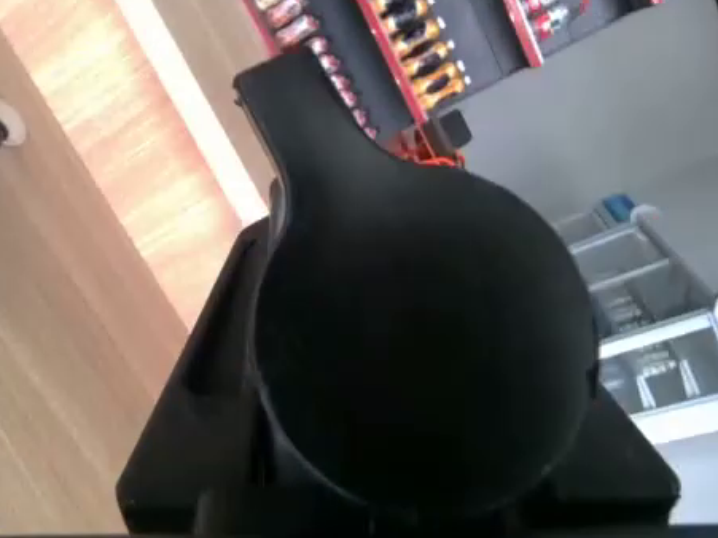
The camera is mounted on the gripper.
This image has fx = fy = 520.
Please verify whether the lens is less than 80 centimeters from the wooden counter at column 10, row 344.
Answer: yes
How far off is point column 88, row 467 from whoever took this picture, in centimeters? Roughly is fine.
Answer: approximately 50 centimeters
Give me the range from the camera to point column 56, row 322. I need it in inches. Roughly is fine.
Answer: approximately 21 inches
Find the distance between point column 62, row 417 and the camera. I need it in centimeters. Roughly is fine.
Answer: approximately 49 centimeters
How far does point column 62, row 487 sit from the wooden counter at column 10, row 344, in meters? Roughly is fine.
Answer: approximately 0.15 meters
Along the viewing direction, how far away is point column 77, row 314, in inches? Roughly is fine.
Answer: approximately 22 inches
